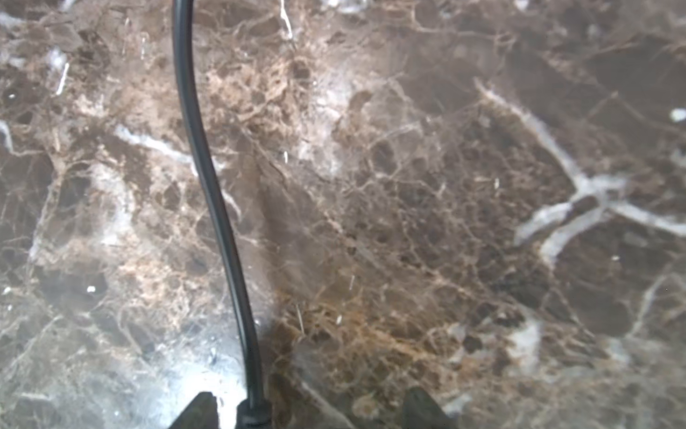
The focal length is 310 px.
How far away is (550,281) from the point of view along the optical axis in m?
0.103

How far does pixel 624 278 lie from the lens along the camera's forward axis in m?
0.102

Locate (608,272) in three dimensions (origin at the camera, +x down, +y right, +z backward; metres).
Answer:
(0.016, 0.079, -0.103)

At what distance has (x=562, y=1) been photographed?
109 millimetres

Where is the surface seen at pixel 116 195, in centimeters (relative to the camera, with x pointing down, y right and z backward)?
(-0.7, -8.8, -11.3)

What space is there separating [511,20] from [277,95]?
79 millimetres

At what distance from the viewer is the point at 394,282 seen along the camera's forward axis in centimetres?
10.6

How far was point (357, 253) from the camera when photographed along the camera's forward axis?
107 mm

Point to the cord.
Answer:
[203, 167]

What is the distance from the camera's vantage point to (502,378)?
0.334ft

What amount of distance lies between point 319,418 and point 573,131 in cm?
11.8

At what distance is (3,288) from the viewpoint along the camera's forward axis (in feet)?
0.374

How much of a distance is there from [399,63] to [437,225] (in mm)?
52

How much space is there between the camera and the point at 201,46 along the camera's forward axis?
0.378ft

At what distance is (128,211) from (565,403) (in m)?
0.160
